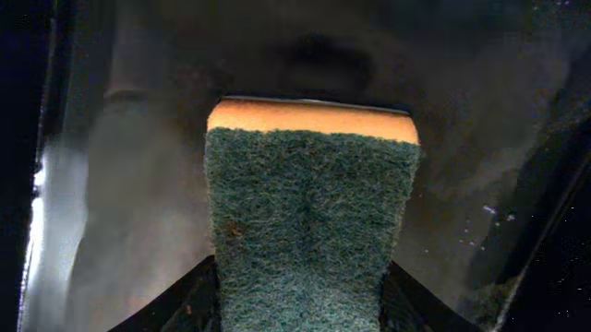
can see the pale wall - No
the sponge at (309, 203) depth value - 0.077 m
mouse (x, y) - Not found
